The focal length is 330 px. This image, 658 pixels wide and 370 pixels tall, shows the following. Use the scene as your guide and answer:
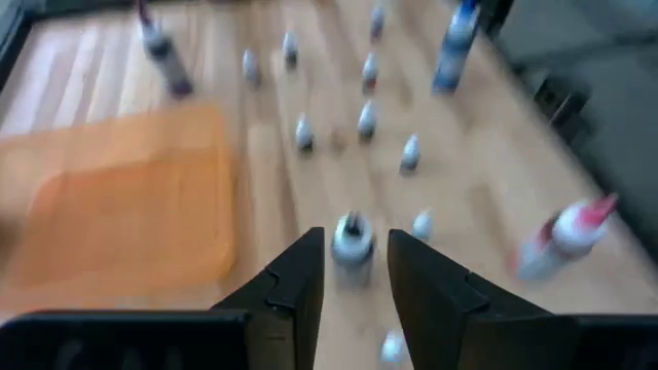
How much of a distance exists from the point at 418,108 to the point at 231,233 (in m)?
0.28

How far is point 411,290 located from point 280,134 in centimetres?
36.1

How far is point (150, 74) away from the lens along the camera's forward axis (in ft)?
1.61

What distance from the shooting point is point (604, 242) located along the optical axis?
330 millimetres

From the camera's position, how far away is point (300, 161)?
40.0 cm

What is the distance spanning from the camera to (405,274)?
0.09 m

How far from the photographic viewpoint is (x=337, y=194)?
1.237 ft

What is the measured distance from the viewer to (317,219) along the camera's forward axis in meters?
0.36

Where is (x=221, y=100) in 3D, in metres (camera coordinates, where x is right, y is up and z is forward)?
(-0.151, 0.121, 0.456)

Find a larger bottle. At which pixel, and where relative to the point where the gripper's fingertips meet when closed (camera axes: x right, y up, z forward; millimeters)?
(353,247), offset (6, -24, 133)

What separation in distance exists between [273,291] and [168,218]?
1.141 ft

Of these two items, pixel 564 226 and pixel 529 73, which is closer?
pixel 564 226

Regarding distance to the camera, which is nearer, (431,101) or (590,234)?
(590,234)

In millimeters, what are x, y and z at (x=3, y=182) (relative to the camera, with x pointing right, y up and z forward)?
(-399, 7, 401)

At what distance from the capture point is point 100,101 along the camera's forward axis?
1.534 ft

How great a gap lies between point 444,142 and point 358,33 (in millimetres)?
236

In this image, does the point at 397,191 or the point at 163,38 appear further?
the point at 163,38

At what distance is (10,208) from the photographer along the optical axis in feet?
1.25
